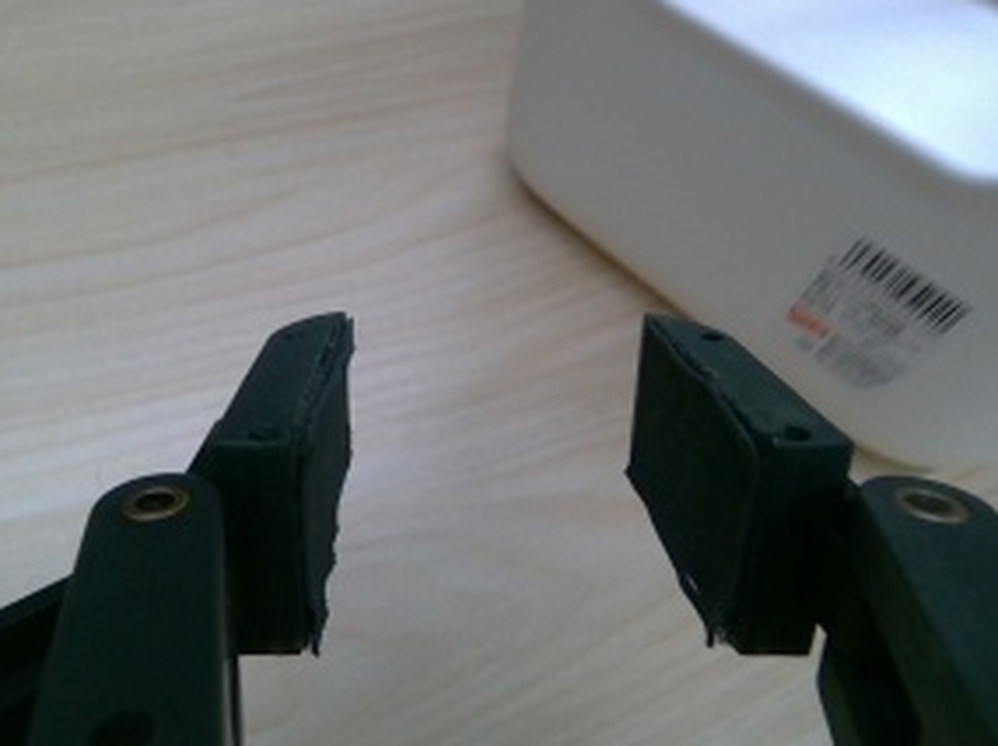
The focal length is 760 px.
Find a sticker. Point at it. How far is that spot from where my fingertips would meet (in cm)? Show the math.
Where the fingertips would meet: at (499, 383), depth ≈ 11.2 cm
Sticker: at (877, 330), depth ≈ 15.9 cm
Forward = object depth - fingertip depth = 15.9 - 11.2 = 4.7 cm
Right of the fingertips ≈ 8.5 cm
Down from the fingertips ≈ -0.8 cm
Straight-line distance = √(forward² + right² + down²) = √(4.7² + 8.5² + (-0.8)²) = 9.7 cm
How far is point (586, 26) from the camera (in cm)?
18.6
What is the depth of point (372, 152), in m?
0.25
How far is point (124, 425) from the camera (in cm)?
18.7
